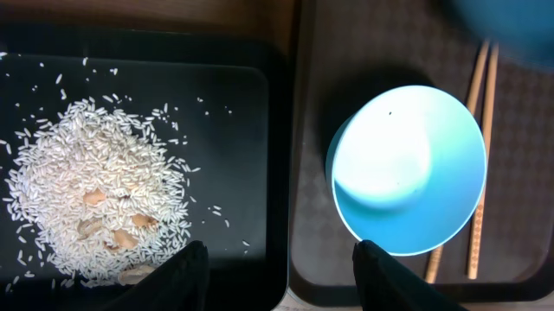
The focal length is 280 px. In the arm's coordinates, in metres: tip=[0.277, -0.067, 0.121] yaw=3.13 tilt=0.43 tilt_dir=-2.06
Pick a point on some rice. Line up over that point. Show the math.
Rice: at (95, 190)
Where the gripper would land: (244, 185)
Gap right in the picture ≈ -0.105 m
Gap up in the picture ≈ 0.001 m
Picture right, in the arm's axes = (cos(yaw), sin(yaw)) = (cos(3.13), sin(3.13)) = (-1.000, 0.012)
Picture up, in the arm's axes = (-sin(yaw), cos(yaw)) = (-0.012, -1.000)
Move = gap right × picture right + gap up × picture up = -0.105 × (-1.000, 0.012) + 0.001 × (-0.012, -1.000) = (0.105, -0.002) m
Goal = tip + move = (0.277, -0.067) + (0.105, -0.002) = (0.382, -0.069) m
Length of the move = √(0.105² + (-0.002)²) = 0.105 m
Lined up before the move (within 0.02 m)? 0.105 ≥ 0.02, so no
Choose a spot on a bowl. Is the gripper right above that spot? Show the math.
Bowl: at (407, 168)
Where the gripper would land: (244, 185)
Gap right in the picture ≈ 0.140 m
Gap up in the picture ≈ 0.012 m
Picture right, in the arm's axes = (cos(yaw), sin(yaw)) = (cos(3.13), sin(3.13)) = (-1.000, 0.012)
Picture up, in the arm's axes = (-sin(yaw), cos(yaw)) = (-0.012, -1.000)
Move = gap right × picture right + gap up × picture up = 0.140 × (-1.000, 0.012) + 0.012 × (-0.012, -1.000) = (-0.140, -0.010) m
Goal = tip + move = (0.277, -0.067) + (-0.140, -0.010) = (0.137, -0.077) m
Length of the move = √((-0.140)² + (-0.010)²) = 0.140 m
Lined up (within 0.02 m)? 0.140 ≥ 0.02, so no
